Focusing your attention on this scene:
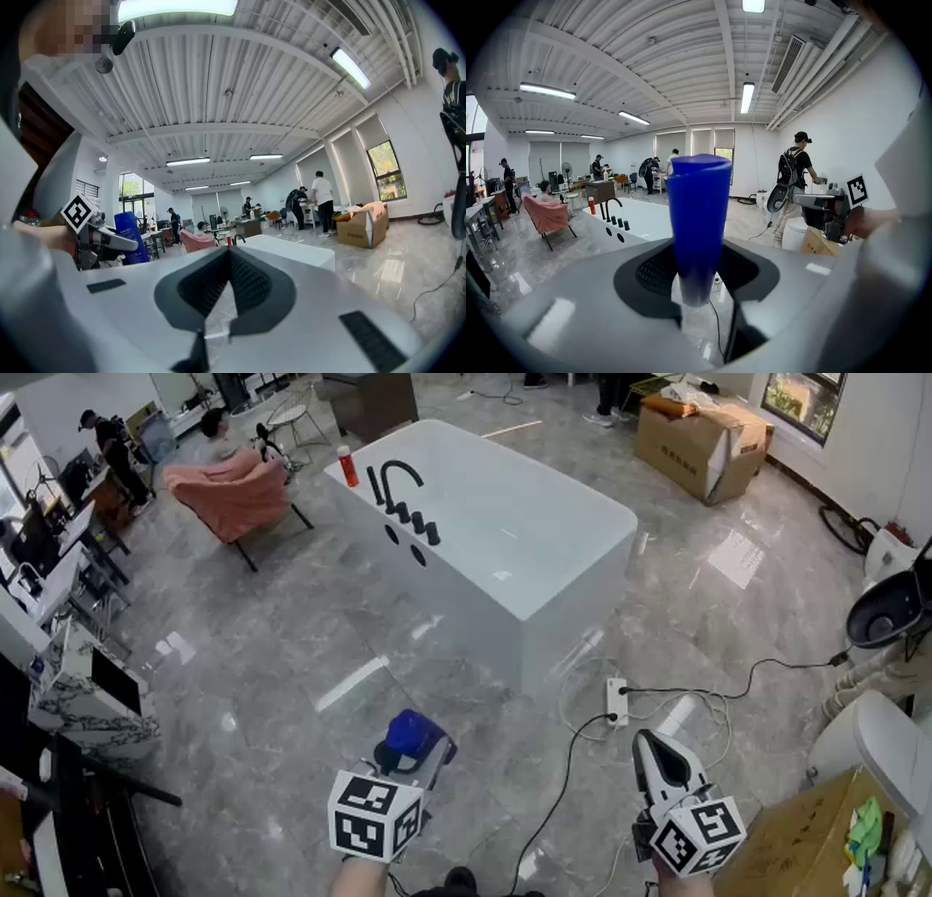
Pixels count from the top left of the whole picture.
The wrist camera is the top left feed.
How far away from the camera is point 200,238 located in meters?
2.36

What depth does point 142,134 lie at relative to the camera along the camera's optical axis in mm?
1871

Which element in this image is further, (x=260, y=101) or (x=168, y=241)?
(x=168, y=241)

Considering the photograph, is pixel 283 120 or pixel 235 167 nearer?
pixel 283 120

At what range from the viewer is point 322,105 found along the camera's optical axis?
2023mm

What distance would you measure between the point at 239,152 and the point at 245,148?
0.30 metres

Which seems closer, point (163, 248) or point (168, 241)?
point (163, 248)

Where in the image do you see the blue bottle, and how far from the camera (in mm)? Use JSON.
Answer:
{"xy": [130, 235], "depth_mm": 210}

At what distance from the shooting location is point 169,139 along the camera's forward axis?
2442mm

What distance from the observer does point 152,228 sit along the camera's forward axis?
4.93 metres

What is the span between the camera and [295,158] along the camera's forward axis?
4630 millimetres

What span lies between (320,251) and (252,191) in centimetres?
473.1

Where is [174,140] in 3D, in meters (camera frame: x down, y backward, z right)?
(-1.107, -2.536, -1.393)

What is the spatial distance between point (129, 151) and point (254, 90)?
125.19 inches

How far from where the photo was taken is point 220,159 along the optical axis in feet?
13.40

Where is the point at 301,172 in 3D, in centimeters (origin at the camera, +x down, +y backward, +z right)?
(-60.1, -457.9, 287.6)

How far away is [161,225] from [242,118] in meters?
5.53

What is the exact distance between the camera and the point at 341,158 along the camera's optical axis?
112.09 inches
